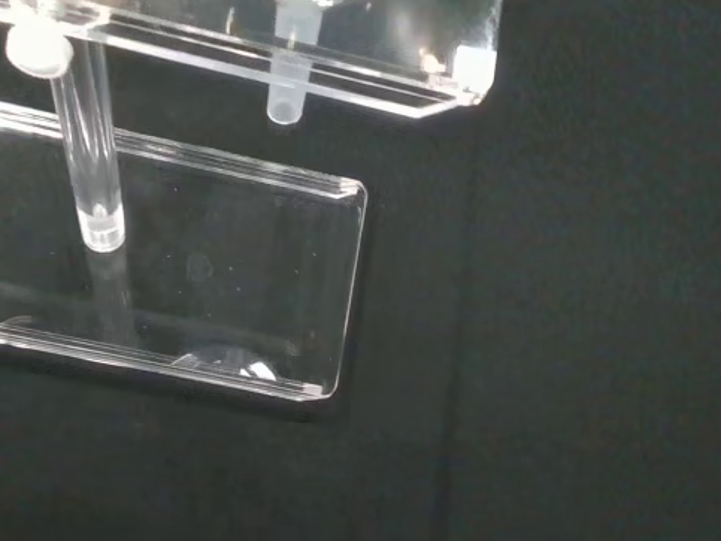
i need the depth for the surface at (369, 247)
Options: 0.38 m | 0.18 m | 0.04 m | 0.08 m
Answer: 0.38 m
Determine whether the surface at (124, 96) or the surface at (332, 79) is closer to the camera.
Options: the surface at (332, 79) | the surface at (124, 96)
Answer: the surface at (332, 79)
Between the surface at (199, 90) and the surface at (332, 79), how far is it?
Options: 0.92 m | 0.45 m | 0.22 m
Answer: 0.22 m
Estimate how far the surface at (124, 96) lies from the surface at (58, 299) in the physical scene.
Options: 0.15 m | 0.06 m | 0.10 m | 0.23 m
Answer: 0.10 m
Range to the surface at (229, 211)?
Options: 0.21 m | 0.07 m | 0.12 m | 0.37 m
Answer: 0.37 m
